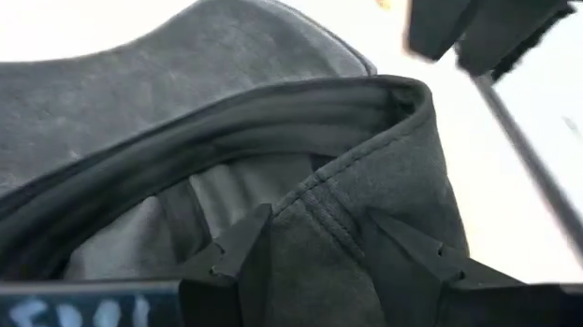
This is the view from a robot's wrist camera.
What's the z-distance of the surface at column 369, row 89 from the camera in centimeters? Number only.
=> 13.5
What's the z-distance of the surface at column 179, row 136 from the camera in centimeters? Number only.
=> 14.6
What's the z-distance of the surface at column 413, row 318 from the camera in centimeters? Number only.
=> 7.1
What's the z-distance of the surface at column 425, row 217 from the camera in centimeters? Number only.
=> 10.8
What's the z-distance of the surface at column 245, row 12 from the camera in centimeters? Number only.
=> 18.6
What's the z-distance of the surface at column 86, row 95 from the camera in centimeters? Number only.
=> 16.6
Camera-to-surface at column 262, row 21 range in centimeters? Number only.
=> 18.5
